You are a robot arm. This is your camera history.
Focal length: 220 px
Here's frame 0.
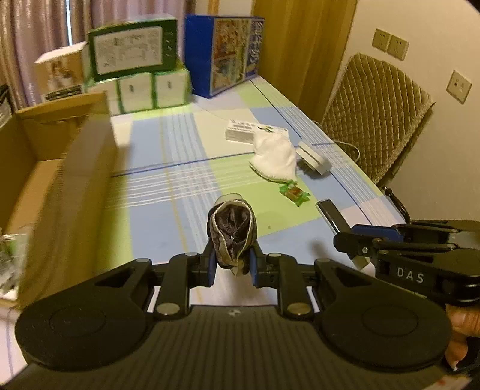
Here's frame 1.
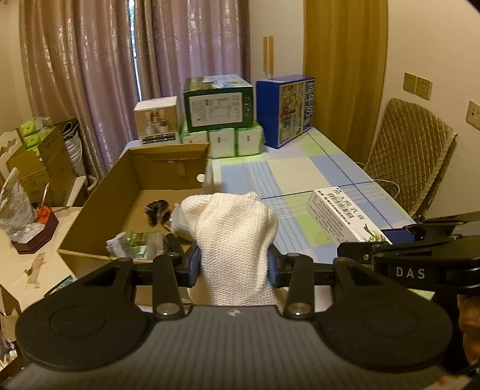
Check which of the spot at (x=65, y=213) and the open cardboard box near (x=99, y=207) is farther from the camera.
spot at (x=65, y=213)
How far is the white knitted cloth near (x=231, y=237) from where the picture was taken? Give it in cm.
12.8
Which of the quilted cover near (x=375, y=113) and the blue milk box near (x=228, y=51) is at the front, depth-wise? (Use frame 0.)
blue milk box
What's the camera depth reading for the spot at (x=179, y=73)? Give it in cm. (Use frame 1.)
143.8
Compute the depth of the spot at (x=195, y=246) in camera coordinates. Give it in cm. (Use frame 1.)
12.9
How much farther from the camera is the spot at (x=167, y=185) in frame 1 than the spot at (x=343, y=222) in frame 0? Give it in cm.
37.5
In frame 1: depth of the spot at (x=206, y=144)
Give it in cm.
51.0
